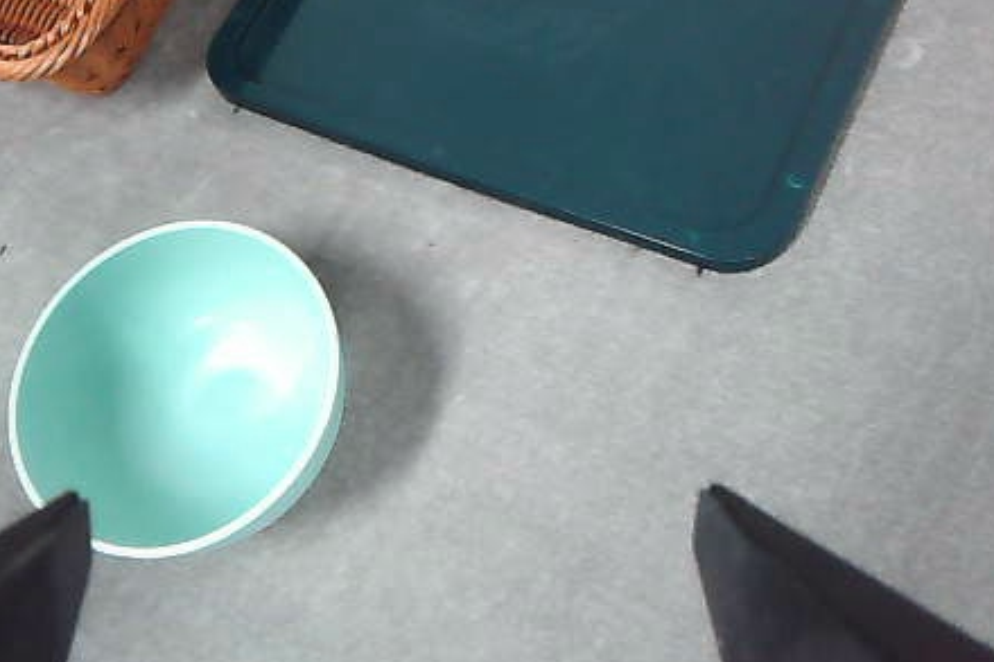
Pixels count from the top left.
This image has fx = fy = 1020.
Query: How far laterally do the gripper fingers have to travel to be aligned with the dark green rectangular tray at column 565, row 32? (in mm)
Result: 72 millimeters to the right
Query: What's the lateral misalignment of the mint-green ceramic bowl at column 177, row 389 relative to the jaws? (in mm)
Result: 85 millimeters to the left
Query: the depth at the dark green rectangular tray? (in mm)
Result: ~428 millimeters
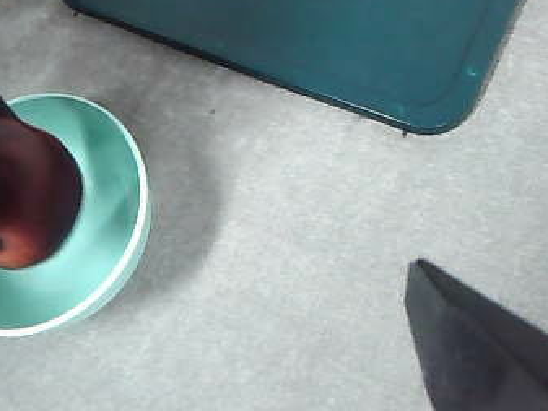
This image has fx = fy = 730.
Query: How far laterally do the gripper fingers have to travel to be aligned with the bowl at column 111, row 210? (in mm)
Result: 41 millimeters to the left
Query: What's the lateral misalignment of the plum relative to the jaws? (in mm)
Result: 72 millimeters to the left
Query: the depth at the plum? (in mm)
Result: ~302 millimeters
